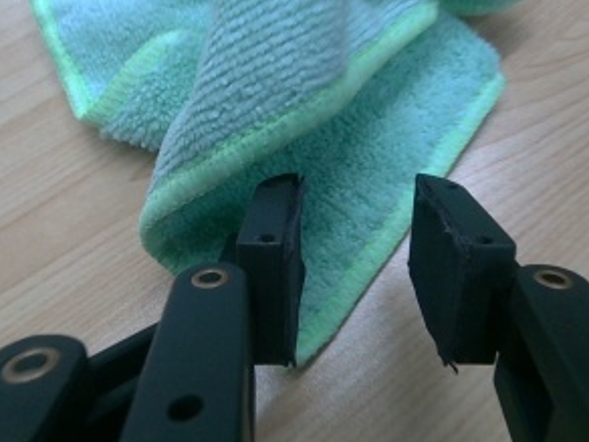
Prompt: Compute the depth of the surface at (434, 93) in camera coordinates. Report lengths in inches. Leave out the unit.
Response: 5.5

Prompt: what depth is the cloth located at (305, 87) at
Report lengths in inches. Leave out the unit.
Response: 3.5

Prompt: What's the range from the camera to the surface at (426, 103)? Report lengths in inches. Leave out the unit.
Response: 5.4

Prompt: In this picture, how far from the camera is the surface at (358, 35)? Report lengths in inches. Leave out the unit.
Response: 4.1

Prompt: dist the surface at (31, 105) to the surface at (356, 301)? Report lengths in inches. Leave out the unit.
Response: 5.0

Prompt: The surface at (356, 301) or the surface at (31, 105): which one is farther away from the camera?
Response: surface at (31, 105)

Prompt: How far back from the lens is the surface at (349, 216)? Report lengths in inches. Leave out the unit.
Response: 4.8

Prompt: What's the camera's distance to the surface at (111, 295)? Report lengths in inches. Leave out the unit.
Response: 4.9

